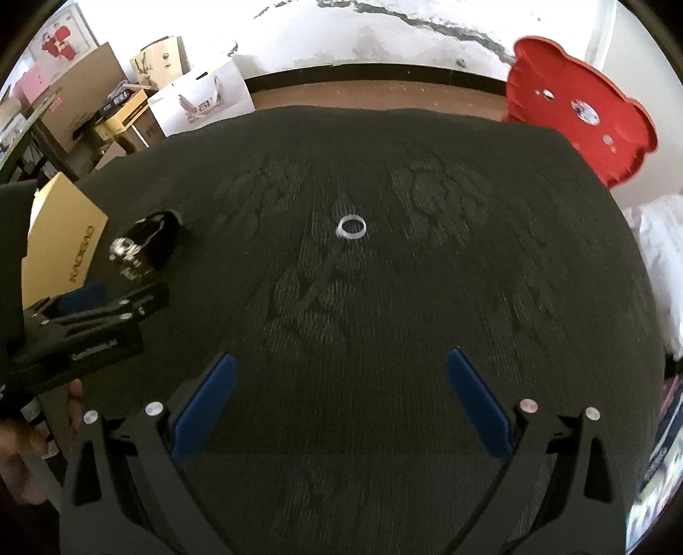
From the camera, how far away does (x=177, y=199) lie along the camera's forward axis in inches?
8.91

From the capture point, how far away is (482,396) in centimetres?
7.7

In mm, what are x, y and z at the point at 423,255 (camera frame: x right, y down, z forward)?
(55, -17, 173)

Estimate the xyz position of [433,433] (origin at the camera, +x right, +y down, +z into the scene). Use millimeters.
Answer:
(53, 90, 128)

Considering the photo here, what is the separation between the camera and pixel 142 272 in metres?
0.170

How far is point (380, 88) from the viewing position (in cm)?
104.2

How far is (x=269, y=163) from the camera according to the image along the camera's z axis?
0.744 ft

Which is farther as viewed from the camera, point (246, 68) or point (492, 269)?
point (246, 68)

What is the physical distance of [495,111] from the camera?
0.932 metres

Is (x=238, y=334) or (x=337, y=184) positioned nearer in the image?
(x=238, y=334)

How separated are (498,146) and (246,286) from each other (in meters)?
0.277

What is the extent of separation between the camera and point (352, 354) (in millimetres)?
152

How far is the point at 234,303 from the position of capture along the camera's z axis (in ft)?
0.567

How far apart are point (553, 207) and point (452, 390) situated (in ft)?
0.629

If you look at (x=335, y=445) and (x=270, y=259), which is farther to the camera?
(x=270, y=259)

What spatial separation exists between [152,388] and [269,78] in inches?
60.87

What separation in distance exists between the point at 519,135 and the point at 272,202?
0.291 meters
